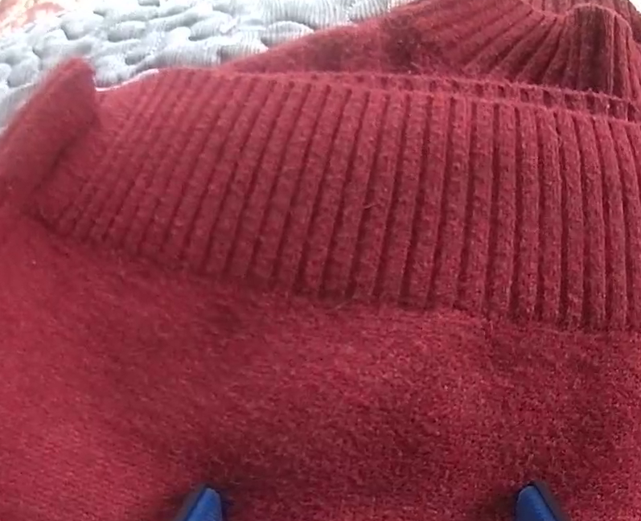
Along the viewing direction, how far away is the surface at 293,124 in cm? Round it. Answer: About 14 cm from the camera.
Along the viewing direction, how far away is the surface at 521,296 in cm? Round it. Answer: About 12 cm from the camera.
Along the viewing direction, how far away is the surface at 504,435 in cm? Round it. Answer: About 10 cm from the camera.
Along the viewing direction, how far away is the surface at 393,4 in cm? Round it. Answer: About 19 cm from the camera.
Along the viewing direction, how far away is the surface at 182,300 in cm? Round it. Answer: About 13 cm from the camera.
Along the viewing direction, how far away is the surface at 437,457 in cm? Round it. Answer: About 10 cm from the camera.
